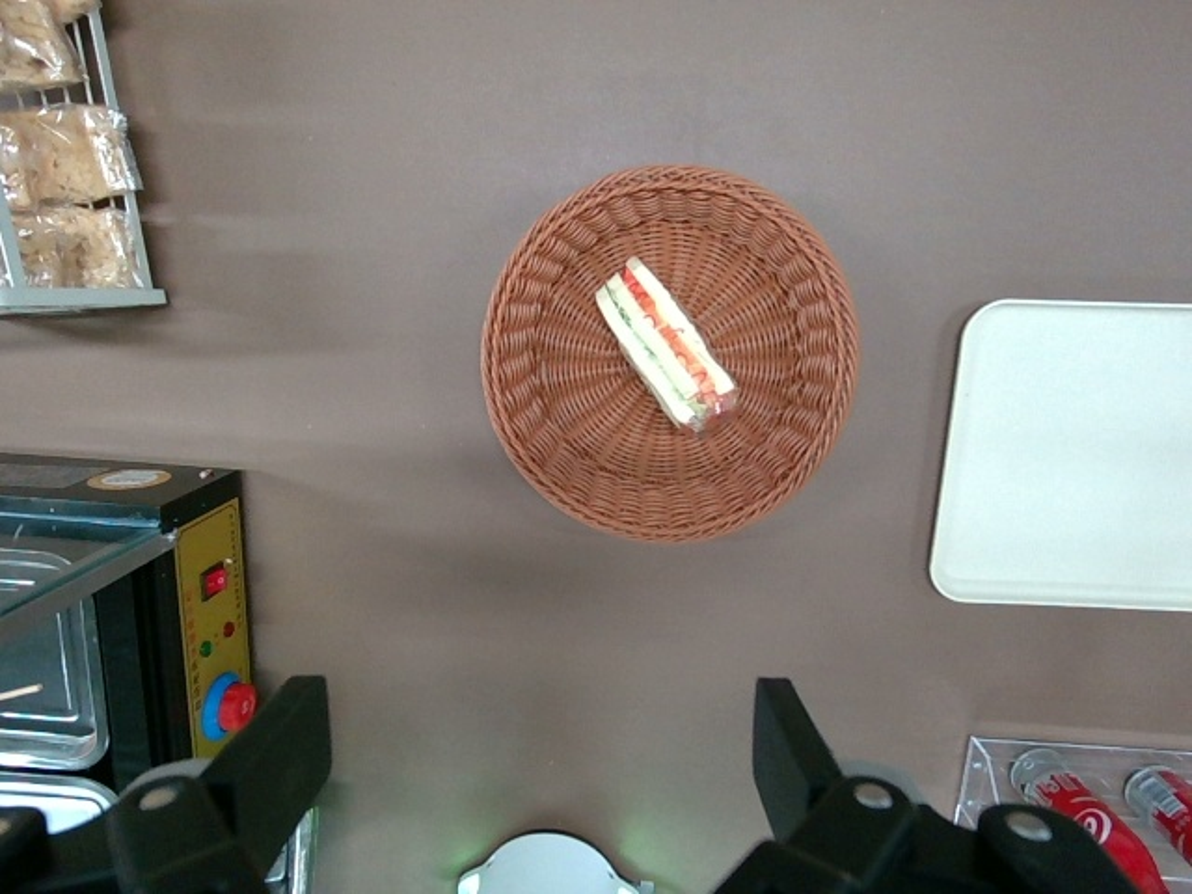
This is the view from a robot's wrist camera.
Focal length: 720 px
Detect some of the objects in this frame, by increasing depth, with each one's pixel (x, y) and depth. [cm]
- black toaster oven: [125, 628], 55.7 cm
- packaged bread: [71, 153], 57.1 cm
- gray wire rack: [86, 34], 57.6 cm
- packaged bread: [60, 246], 57.7 cm
- brown wicker basket: [768, 295], 58.7 cm
- clear plastic container: [53, 701], 61.3 cm
- white rectangular tray: [1068, 477], 61.8 cm
- red soda can: [1042, 777], 65.8 cm

